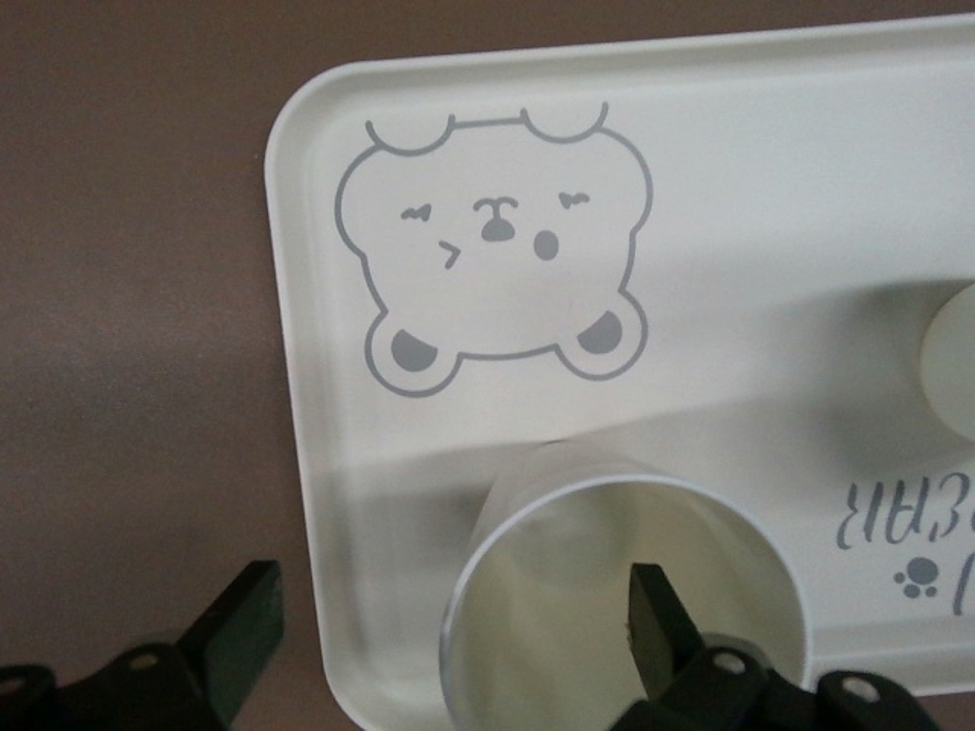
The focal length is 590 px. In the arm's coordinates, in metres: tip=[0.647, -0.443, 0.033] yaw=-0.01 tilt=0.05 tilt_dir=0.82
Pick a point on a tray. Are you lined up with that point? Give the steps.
Tray: at (732, 198)
Spot straight below the gripper: (455, 595)
Gap right in the image ≈ 0.093 m
Gap up in the image ≈ 0.116 m
Image right, in the arm's axes = (cos(yaw), sin(yaw)) = (cos(-0.01), sin(-0.01)) = (1.000, -0.010)
Image up, in the arm's axes = (-sin(yaw), cos(yaw)) = (0.010, 1.000)
Move = gap right * image right + gap up * image up = 0.093 * (1.000, -0.010) + 0.116 * (0.010, 1.000) = (0.094, 0.115) m
Goal = tip + move = (0.647, -0.443) + (0.094, 0.115) = (0.741, -0.328) m
Distance to move = sqrt(0.094^2 + 0.115^2) = 0.149 m
Lined up (within 0.02 m)? 0.149 >= 0.02, so no
